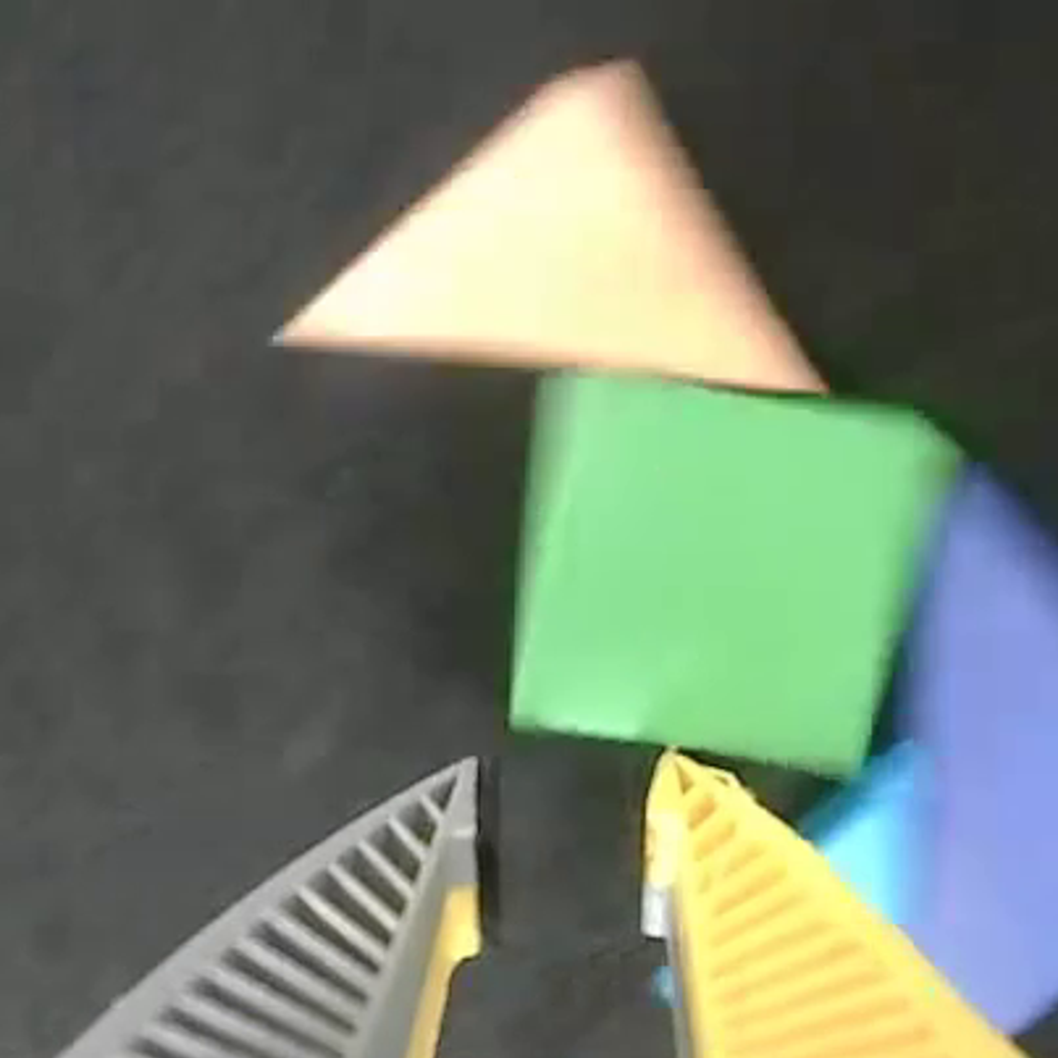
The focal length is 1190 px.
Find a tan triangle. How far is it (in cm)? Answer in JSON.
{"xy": [563, 248], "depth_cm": 10.9}
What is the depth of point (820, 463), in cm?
10.7
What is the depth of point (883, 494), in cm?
10.8
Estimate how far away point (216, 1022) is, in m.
0.09
